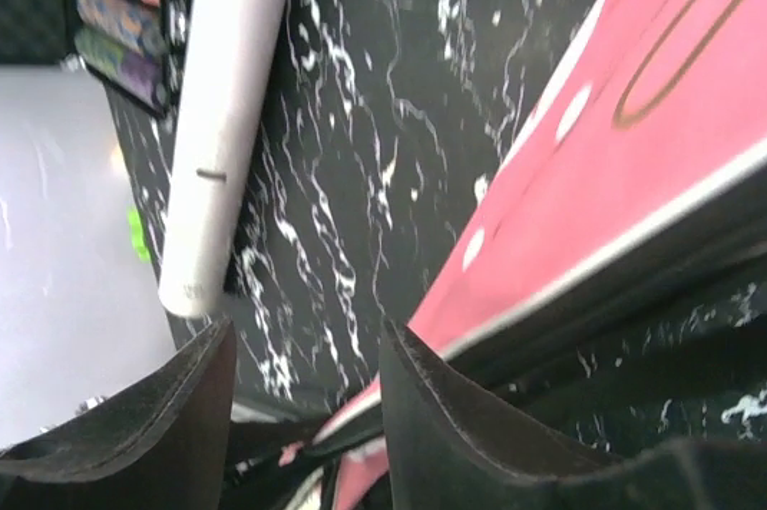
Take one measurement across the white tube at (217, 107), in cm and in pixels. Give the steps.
Physical span ≈ 6.6 cm
Endpoints: (177, 102), (260, 113)
Span in the image = √((260 − 177)² + (113 − 102)²) = 84 px
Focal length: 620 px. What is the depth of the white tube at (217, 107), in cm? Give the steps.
Distance from the camera = focal length × physical span ÷ span in the image = 620 × 6.6 ÷ 84 = 48.7 cm
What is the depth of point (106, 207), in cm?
82.6
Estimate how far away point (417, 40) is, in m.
0.38
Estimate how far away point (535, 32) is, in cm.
32.2
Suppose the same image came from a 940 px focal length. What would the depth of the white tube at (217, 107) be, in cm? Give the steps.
Distance from the camera = focal length × physical span ÷ span in the image = 940 × 6.6 ÷ 84 = 73.9 cm
